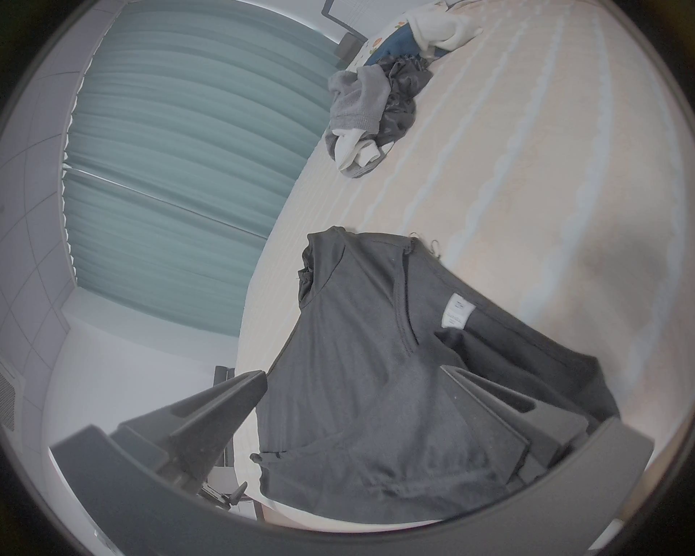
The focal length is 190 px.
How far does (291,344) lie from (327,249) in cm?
20.5

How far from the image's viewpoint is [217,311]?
1.988 meters

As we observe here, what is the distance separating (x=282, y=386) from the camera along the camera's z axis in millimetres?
342

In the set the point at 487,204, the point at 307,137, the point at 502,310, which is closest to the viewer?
the point at 502,310

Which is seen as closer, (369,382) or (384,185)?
(369,382)

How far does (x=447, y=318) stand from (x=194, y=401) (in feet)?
0.518

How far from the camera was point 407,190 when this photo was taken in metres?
0.219

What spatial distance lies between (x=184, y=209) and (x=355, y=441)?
6.157 ft

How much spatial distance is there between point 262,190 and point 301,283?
1.329m

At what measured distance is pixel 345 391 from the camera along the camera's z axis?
19.8 cm

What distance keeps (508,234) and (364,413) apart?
20.2 centimetres

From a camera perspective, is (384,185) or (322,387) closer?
(322,387)

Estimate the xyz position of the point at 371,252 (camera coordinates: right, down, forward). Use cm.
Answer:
(3.1, -3.2, 22.9)

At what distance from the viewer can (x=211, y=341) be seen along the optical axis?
2074mm

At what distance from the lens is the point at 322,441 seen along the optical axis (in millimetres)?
192

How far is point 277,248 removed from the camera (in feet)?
2.810

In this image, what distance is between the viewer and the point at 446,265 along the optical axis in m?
0.152

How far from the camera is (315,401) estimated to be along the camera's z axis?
0.779 feet

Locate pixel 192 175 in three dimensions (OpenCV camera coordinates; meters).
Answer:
(-1.191, -0.798, 1.075)

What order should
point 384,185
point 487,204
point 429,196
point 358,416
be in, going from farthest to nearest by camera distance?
1. point 384,185
2. point 429,196
3. point 358,416
4. point 487,204

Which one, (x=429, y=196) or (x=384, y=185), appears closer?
(x=429, y=196)

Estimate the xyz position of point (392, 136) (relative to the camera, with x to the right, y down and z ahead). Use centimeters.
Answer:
(7.6, -23.5, 26.1)

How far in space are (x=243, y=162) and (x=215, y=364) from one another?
225.9cm
